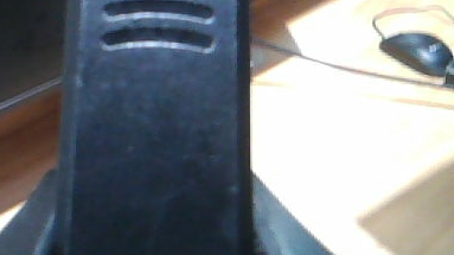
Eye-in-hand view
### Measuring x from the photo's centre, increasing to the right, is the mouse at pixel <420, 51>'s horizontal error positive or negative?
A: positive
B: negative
A

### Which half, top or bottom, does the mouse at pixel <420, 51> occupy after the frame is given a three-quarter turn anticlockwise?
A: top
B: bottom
B

